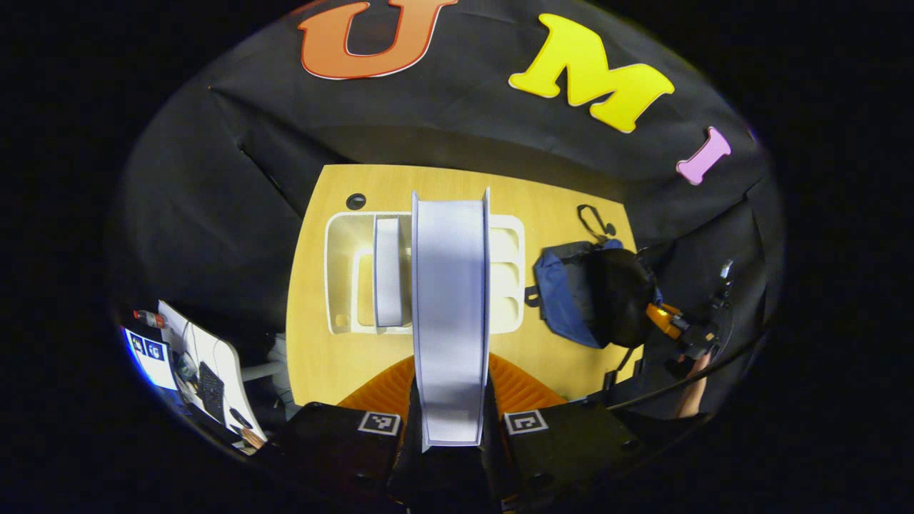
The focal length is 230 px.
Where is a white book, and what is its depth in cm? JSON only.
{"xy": [448, 222], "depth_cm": 11.0}
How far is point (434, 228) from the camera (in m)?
0.110
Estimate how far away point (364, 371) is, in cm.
42.4
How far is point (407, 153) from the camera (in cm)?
54.3
